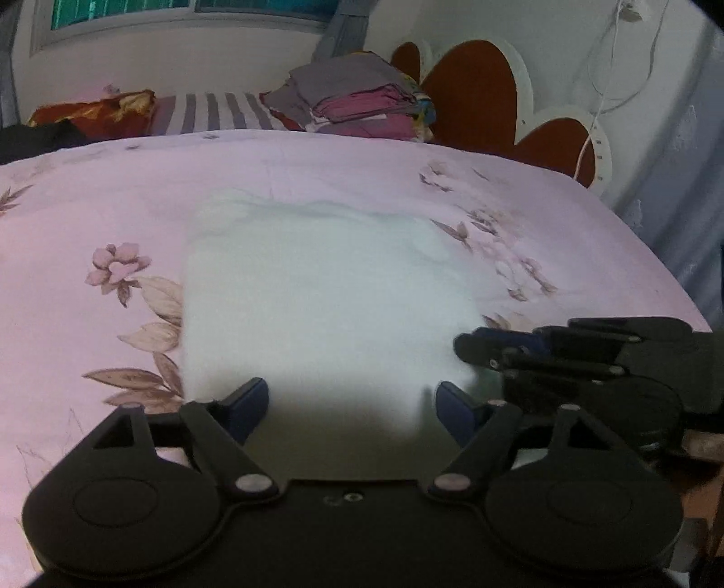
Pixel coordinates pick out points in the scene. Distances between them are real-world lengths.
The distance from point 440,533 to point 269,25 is 1887 mm.
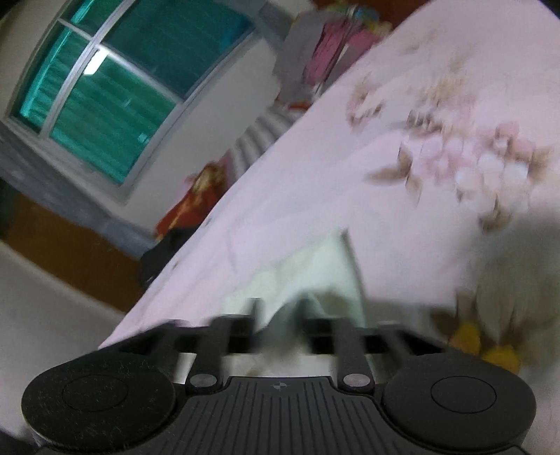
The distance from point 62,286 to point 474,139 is 2940 mm.
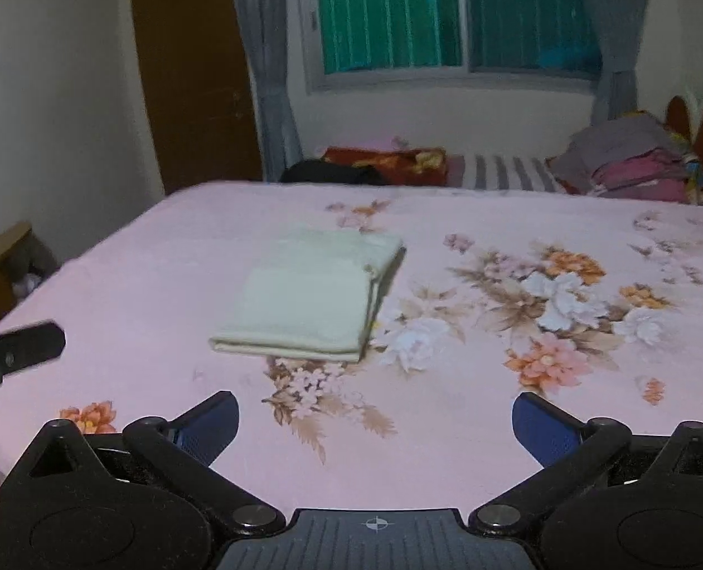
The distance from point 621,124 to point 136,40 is 2852 mm.
